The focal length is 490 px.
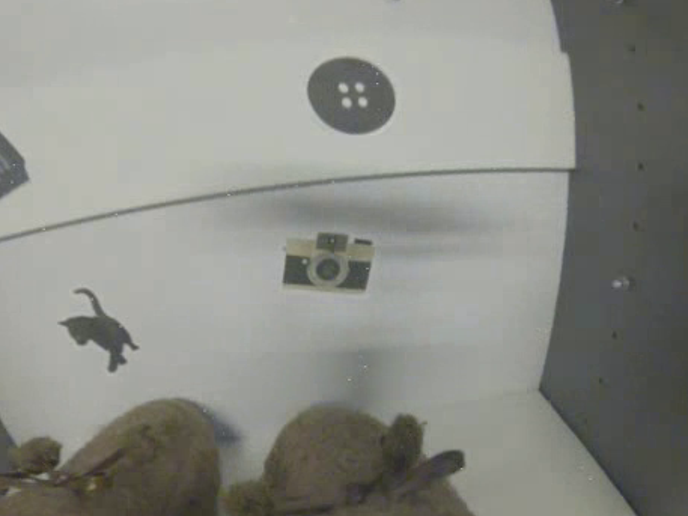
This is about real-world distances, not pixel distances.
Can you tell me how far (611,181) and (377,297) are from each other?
0.448 feet

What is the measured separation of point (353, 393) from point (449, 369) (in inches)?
2.17

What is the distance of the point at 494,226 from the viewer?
231mm

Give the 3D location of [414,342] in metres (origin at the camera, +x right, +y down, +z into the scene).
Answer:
(0.037, 0.048, 0.243)

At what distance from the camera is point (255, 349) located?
0.226 meters

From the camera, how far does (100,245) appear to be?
19.5 centimetres

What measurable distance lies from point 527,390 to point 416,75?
210mm

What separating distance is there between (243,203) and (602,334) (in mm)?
187

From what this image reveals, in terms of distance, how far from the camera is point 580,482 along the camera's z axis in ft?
0.635

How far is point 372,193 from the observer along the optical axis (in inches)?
8.41

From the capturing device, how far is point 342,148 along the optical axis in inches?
8.03

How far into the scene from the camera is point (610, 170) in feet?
0.677

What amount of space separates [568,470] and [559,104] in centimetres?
20.7

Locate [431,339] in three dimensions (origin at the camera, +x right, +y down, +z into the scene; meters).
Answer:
(0.046, 0.046, 0.244)

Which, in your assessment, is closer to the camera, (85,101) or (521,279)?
(85,101)

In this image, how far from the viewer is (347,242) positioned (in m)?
0.219

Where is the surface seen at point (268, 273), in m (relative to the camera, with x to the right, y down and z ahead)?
(-0.033, 0.007, 0.215)

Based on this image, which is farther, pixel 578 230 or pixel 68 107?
pixel 578 230

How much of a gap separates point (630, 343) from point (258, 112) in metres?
0.202

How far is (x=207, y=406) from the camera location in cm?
23.1
